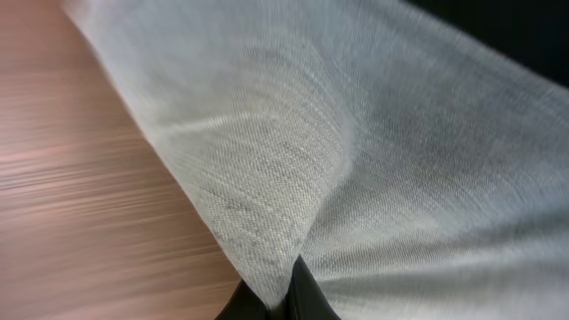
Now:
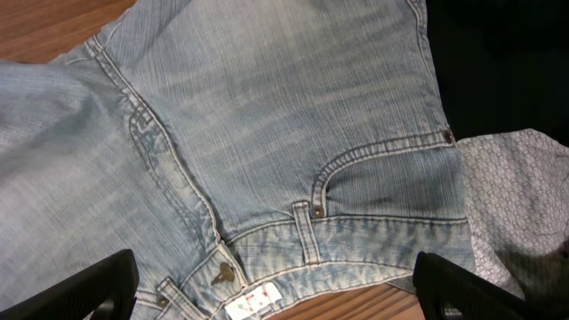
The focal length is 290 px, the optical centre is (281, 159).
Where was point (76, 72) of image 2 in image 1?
out of view
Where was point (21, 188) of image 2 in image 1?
out of view
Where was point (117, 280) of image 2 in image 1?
on the gripper
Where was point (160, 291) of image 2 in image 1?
out of view
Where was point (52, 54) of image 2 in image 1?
out of view
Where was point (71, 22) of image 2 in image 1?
out of view
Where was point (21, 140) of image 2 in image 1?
out of view
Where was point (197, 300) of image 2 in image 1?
out of view
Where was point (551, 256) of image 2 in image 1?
out of view
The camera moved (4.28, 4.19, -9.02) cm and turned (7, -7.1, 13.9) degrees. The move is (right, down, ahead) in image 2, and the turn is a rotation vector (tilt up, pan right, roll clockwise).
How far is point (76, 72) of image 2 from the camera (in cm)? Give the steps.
Match in image 1: out of view, so can't triangulate
Estimated depth ~ 26.3 cm
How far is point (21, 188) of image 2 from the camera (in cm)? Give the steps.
Match in image 1: out of view, so can't triangulate
Estimated depth ~ 25.2 cm
